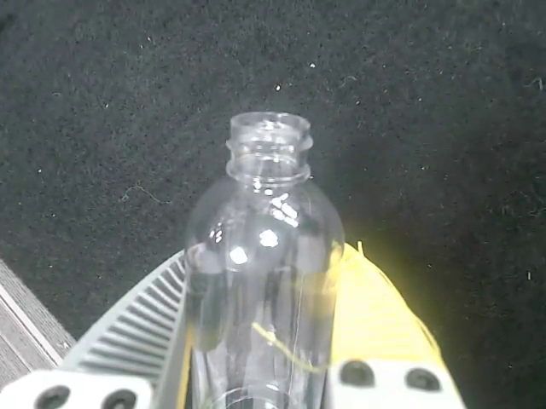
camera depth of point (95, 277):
17.9 centimetres
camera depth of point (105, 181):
17.0 centimetres
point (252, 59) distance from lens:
15.2 centimetres
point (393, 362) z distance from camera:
7.9 centimetres
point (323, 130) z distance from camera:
15.3 centimetres
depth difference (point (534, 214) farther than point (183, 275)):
3.5 centimetres
